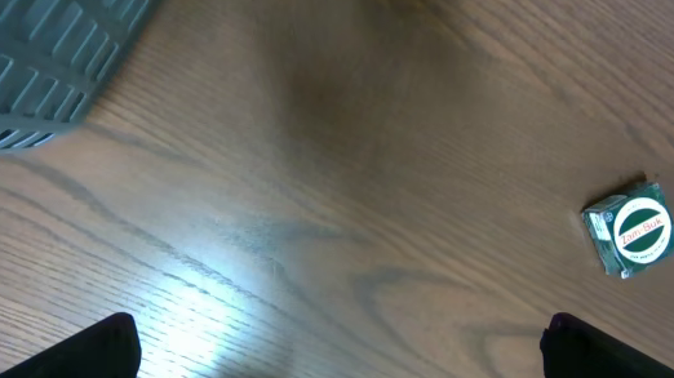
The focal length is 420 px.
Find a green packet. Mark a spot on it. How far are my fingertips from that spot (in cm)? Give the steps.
Where the fingertips would meet: at (333, 339), depth ≈ 9.5 cm
Green packet: at (634, 234), depth ≈ 35.2 cm
Ahead = object depth − fingertip depth = 35.2 − 9.5 = 25.7 cm
Right of the fingertips ≈ 25.2 cm
Down from the fingertips ≈ 0.3 cm
Distance = √(ahead² + right² + down²) = √(25.7² + 25.2² + 0.3²) = 36.0 cm
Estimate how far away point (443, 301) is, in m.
0.352
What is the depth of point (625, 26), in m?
0.374
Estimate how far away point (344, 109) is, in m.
0.336
